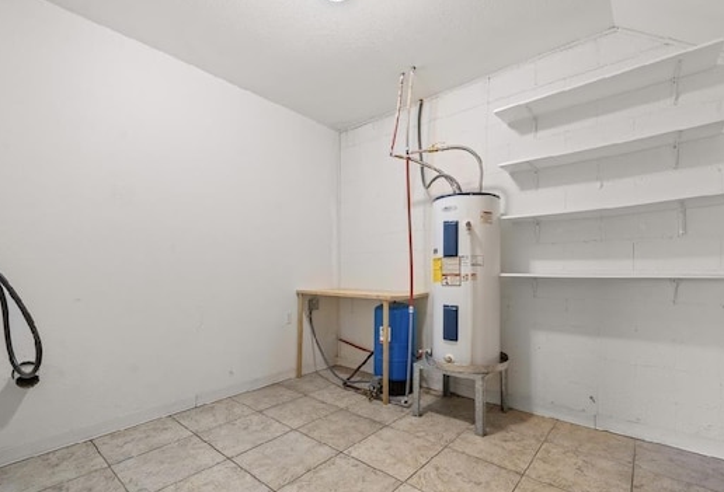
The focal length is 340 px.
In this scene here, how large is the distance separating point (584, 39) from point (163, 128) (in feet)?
9.66

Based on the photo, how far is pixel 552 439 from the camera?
1916 millimetres

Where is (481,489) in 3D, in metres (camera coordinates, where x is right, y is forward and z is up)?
(0.58, 1.51, -1.17)

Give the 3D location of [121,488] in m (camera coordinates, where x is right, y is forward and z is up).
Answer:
(-1.14, 1.69, -1.17)

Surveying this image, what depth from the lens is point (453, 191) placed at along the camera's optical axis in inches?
108

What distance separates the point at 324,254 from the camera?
362cm

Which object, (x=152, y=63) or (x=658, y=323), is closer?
(x=658, y=323)

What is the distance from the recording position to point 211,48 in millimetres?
2575

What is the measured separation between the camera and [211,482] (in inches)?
66.8

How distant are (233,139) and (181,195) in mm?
652

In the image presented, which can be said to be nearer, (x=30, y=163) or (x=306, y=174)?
(x=30, y=163)

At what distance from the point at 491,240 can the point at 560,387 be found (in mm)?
1132

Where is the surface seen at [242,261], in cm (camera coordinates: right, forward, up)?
(-98, 298, -14)

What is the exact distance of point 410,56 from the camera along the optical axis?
2.52 m

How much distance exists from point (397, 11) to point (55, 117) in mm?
2080

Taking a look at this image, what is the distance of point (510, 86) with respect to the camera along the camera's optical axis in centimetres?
255

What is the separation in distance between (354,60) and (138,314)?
233cm

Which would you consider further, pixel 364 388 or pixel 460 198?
pixel 364 388

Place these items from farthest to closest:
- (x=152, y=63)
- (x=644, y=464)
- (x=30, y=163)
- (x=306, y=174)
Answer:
(x=306, y=174) > (x=152, y=63) > (x=30, y=163) > (x=644, y=464)

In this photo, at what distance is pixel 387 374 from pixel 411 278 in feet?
2.60

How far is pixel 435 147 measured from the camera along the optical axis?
2.65m

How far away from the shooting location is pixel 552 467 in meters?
1.65

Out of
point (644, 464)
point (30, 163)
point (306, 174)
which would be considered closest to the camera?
point (644, 464)
